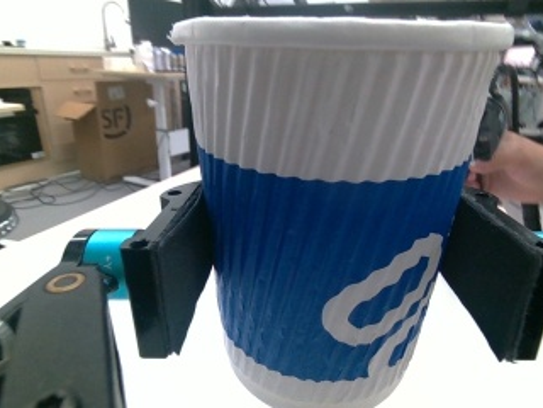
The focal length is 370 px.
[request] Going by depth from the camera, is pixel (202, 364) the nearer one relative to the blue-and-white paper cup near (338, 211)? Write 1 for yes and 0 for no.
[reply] 0
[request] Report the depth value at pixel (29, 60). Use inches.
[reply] 94.2in.
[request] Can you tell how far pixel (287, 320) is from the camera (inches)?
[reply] 3.1in.
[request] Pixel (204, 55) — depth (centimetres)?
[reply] 6.2cm.
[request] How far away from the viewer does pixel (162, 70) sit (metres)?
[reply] 2.194m.
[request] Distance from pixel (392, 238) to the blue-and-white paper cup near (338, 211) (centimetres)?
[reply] 1.2cm.
